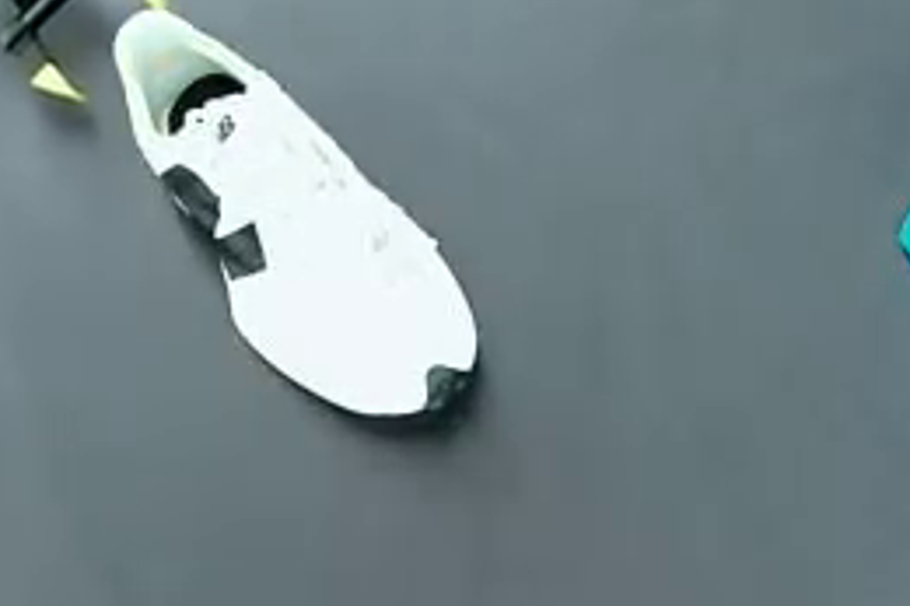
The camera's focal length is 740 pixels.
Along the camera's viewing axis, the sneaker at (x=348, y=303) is 38 cm out.
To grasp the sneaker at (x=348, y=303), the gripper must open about 10 cm.
